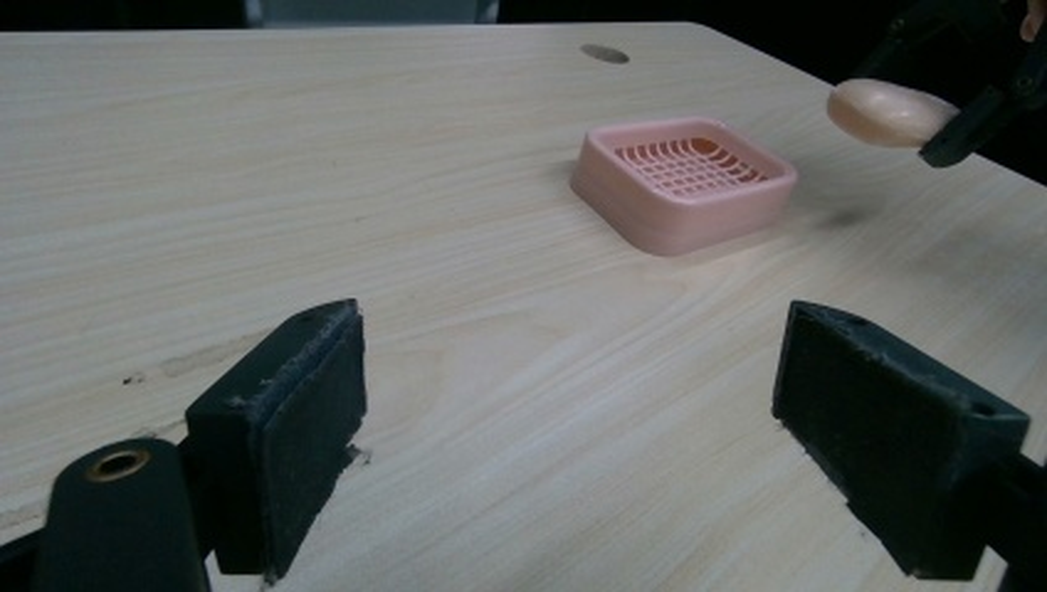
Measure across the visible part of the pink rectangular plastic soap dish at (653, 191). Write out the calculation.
Actual size ≈ 12.9 cm
Edge pixels: (582, 195), (796, 177)
Size in the image = √((796 - 582)² + (195 - 177)²) = 215 px
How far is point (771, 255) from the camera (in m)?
0.314
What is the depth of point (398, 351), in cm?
21.1
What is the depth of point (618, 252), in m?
0.287
